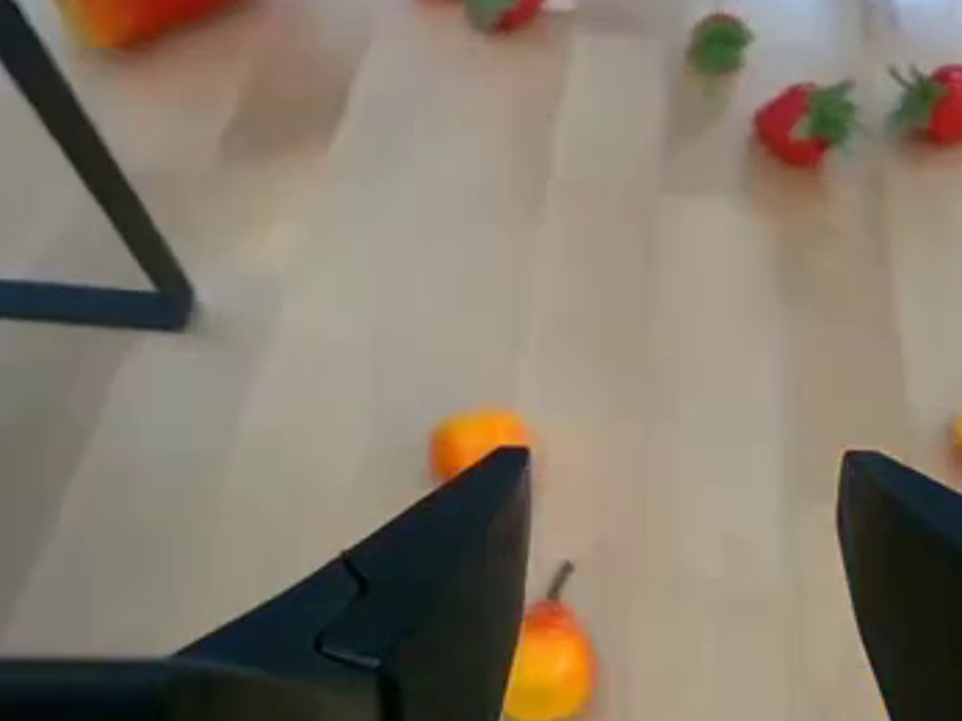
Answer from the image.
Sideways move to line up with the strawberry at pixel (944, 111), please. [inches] Right by 5.3 inches
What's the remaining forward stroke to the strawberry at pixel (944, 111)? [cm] Roughly 29.3 centimeters
